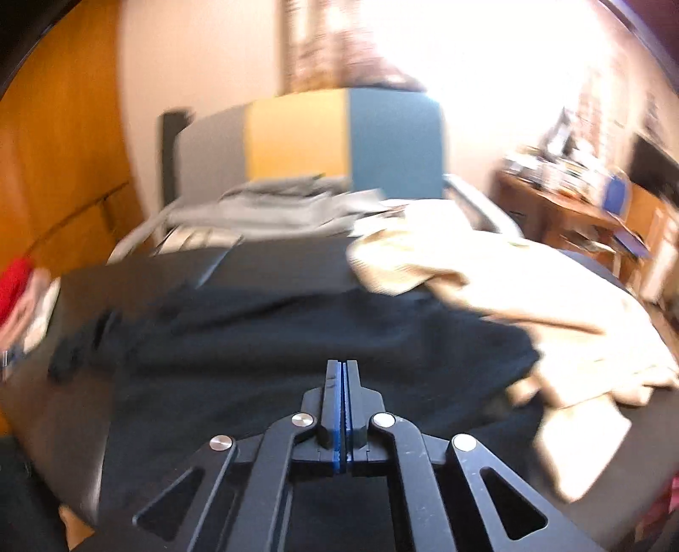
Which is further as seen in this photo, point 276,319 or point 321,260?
point 321,260

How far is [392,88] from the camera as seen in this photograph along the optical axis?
707 millimetres

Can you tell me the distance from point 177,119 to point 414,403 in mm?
1399

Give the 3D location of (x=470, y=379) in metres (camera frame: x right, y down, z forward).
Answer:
(0.119, 0.072, 0.206)

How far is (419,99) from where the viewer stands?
70.9 cm

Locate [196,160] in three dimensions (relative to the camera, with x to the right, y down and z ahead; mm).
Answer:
(-595, -578, 865)

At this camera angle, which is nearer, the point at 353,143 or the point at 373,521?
the point at 373,521

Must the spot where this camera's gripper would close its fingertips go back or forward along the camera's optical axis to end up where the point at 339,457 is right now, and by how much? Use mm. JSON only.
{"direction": "back", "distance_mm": 62}

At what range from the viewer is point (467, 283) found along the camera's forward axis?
29.9 cm

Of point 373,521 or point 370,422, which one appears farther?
point 373,521

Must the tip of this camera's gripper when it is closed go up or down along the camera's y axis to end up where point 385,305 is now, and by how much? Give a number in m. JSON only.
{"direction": "up", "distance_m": 0.029}

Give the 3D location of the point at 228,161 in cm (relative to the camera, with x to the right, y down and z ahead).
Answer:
(-43.2, -54.1, 86.0)

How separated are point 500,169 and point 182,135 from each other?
1.499 meters

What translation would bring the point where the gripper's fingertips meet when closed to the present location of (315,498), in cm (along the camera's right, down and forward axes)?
(-1.8, 10.7, 1.9)

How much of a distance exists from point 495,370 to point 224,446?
229 mm

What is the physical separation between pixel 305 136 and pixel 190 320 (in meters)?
0.806

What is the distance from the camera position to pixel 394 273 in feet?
1.104

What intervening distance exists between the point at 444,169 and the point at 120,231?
1.590 metres

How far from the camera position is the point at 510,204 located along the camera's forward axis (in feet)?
3.308

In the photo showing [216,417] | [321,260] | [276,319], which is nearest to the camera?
[216,417]

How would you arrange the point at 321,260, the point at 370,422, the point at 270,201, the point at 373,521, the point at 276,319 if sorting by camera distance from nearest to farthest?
the point at 370,422, the point at 373,521, the point at 276,319, the point at 321,260, the point at 270,201

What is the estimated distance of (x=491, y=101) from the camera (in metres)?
0.810

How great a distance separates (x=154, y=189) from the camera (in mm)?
1174

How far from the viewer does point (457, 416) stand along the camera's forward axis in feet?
0.606

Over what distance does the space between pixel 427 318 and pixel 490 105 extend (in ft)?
4.123

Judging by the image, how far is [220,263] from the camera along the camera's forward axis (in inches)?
16.07

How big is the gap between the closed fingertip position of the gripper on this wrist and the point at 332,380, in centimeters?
2.8
